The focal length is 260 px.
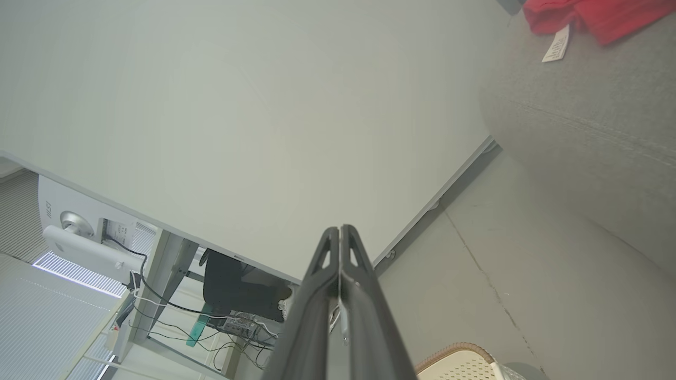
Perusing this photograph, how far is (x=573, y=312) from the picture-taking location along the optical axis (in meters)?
0.430

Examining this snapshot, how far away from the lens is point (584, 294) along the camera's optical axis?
0.429 metres

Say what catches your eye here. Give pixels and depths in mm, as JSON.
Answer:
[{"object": "clothing", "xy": [592, 13], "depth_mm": 187}]

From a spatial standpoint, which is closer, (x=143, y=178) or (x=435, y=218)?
(x=143, y=178)

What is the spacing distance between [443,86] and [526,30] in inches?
14.02

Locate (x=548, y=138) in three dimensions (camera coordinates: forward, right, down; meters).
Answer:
(0.255, 0.212, -0.074)

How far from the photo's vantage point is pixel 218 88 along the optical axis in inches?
24.00

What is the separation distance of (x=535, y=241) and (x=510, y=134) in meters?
0.334

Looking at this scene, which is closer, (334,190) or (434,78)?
(434,78)

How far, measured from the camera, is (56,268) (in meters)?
2.264

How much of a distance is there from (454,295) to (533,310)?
191 millimetres

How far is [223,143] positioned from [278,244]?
360 mm

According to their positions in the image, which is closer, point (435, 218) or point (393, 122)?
point (393, 122)

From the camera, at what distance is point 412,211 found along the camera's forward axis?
82.8 centimetres

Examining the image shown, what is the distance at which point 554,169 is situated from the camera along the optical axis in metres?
0.275

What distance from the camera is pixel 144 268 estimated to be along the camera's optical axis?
3.280 ft

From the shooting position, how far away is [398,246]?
97.8 cm

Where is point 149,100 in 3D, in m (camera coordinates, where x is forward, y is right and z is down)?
(0.602, -0.449, -0.265)
